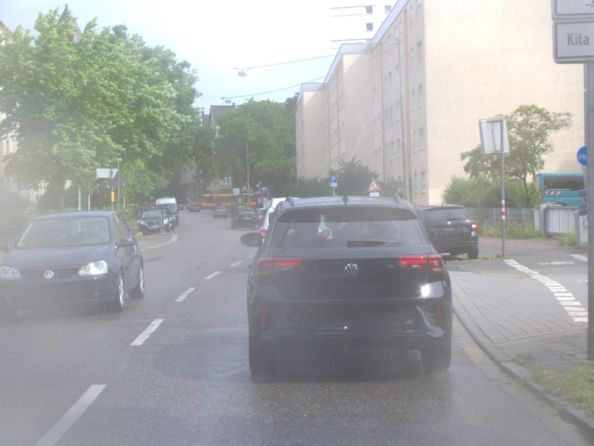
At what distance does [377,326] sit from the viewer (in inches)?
405

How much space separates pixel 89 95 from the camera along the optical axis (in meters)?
59.7

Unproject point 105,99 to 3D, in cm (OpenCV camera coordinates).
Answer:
(-890, -569, 5936)

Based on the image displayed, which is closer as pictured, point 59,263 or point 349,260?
point 349,260

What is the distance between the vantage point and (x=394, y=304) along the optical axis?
408 inches

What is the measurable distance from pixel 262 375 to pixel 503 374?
198 cm

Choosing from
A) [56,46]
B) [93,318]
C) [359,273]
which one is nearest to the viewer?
[359,273]

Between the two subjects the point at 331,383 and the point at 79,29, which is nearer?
the point at 331,383

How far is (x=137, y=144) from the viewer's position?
6172 cm

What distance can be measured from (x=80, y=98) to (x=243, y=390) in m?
50.7

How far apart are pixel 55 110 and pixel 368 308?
50.2 m

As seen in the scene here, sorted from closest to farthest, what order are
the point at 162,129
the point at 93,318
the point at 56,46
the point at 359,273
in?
1. the point at 359,273
2. the point at 93,318
3. the point at 56,46
4. the point at 162,129

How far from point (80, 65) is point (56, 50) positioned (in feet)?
4.23

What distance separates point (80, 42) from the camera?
6005 cm

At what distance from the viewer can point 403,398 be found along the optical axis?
10292 millimetres

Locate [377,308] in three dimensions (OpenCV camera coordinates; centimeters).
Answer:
(66, 69, 1040)

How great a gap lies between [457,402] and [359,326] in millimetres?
1001

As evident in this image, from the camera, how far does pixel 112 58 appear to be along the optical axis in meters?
61.6

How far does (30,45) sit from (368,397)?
53630mm

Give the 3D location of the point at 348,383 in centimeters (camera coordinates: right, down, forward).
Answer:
(42, 128, 1033)

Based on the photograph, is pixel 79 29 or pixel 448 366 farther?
pixel 79 29

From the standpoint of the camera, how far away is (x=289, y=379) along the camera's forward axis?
10464 mm

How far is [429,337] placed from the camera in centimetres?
1038
